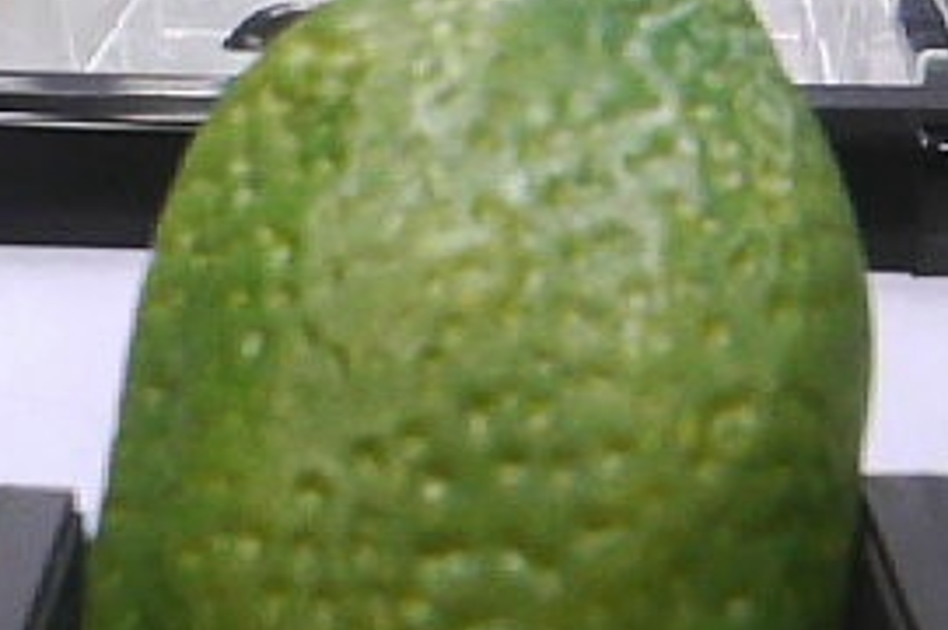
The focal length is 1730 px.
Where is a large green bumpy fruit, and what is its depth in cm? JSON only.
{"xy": [474, 544], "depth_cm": 9.9}
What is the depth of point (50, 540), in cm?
11.4
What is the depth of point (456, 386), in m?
0.10
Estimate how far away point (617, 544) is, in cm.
10.0
